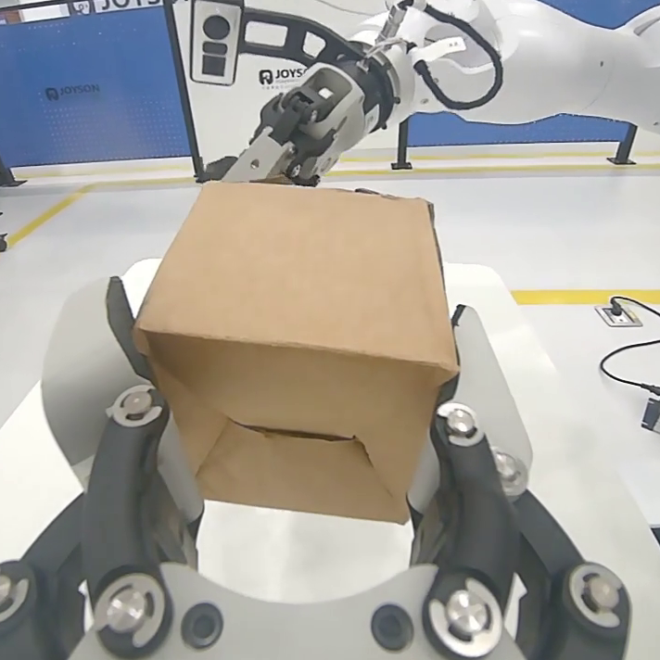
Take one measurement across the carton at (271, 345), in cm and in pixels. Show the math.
Physical size ≈ 7.4 cm
Endpoints: (133, 331), (458, 366)
Size in pixels = √((458 − 133)² + (366 − 331)²) = 327 px
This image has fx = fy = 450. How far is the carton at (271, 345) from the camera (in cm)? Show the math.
Distance from the camera = focal length × physical size ÷ size in pixels = 450 × 7.4 ÷ 327 = 10.2 cm
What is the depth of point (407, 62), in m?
0.317
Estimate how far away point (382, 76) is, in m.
0.315
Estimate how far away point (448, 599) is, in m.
0.061
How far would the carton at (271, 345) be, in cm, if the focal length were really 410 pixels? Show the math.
Distance from the camera = focal length × physical size ÷ size in pixels = 410 × 7.4 ÷ 327 = 9.3 cm
